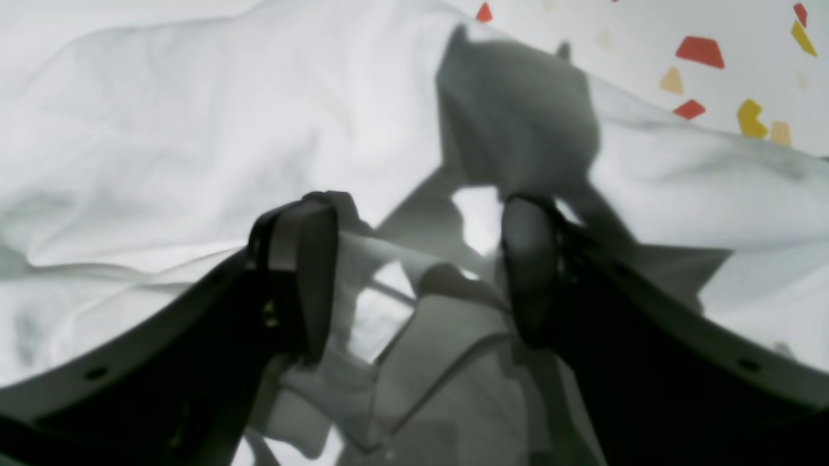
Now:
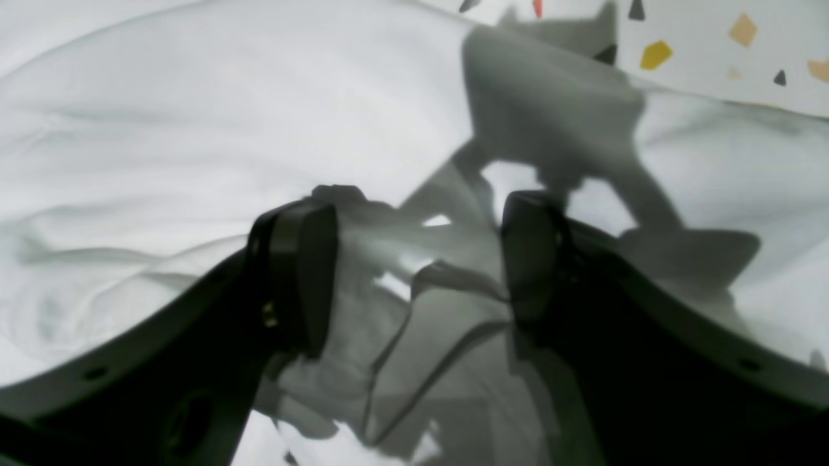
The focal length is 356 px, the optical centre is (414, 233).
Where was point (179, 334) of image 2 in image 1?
on the gripper
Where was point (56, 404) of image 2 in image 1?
on the gripper
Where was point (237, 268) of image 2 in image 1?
on the gripper
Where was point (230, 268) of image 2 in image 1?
on the gripper
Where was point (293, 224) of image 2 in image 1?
on the gripper
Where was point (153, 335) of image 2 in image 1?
on the gripper
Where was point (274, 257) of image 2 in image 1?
on the gripper
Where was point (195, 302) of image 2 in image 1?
on the gripper
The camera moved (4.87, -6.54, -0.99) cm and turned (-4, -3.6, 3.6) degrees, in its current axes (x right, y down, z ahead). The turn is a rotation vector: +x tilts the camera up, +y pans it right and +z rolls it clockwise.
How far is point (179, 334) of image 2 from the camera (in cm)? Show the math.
Same point in image 1: it moves with the camera, so can't triangulate
Depth by eye ~ 6.0 cm
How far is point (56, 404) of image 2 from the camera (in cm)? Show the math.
Same point in image 1: it moves with the camera, so can't triangulate
Depth by eye ~ 4.4 cm
